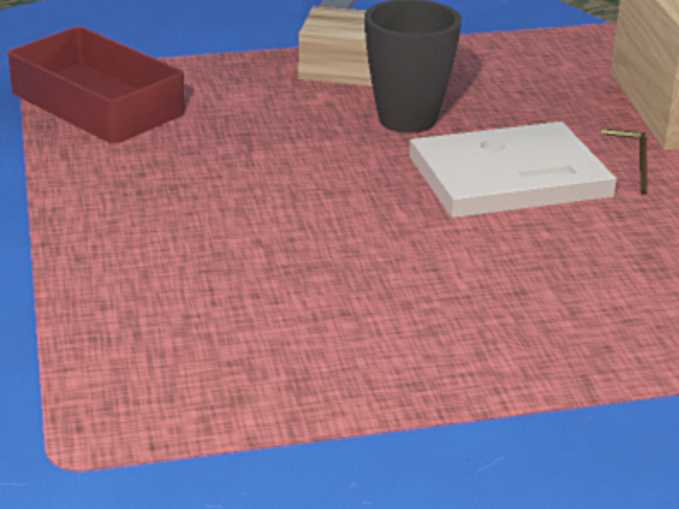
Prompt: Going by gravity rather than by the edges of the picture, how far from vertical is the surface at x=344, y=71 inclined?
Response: About 0°.

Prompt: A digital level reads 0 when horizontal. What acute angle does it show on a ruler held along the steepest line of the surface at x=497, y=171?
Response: About 0°.

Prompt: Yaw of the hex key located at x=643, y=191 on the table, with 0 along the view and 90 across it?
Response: About 10°.

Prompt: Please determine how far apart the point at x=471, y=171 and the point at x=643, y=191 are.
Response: About 9 cm.

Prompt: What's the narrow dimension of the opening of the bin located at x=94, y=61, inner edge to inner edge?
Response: About 5 cm.

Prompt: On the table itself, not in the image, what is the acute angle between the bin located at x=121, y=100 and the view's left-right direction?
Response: About 42°.

